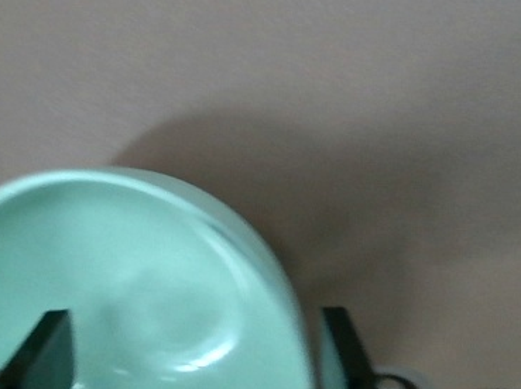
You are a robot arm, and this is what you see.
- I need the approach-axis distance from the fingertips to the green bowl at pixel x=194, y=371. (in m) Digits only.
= 0.038
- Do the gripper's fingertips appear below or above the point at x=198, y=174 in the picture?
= below
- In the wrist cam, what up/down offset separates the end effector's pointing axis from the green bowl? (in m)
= down 0.038
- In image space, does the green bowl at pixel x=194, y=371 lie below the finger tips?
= yes
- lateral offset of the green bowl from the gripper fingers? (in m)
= left 0.004
